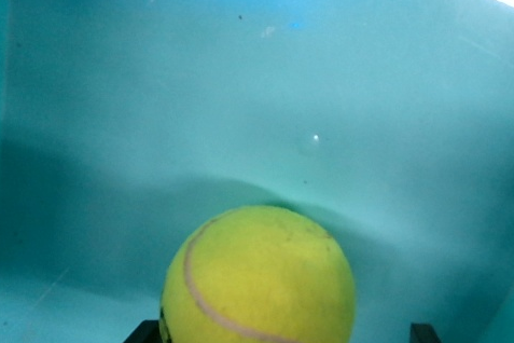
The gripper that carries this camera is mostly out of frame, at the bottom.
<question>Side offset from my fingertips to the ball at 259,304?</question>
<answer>0.7 centimetres left</answer>
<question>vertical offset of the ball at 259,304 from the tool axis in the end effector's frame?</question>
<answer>2.9 centimetres up</answer>
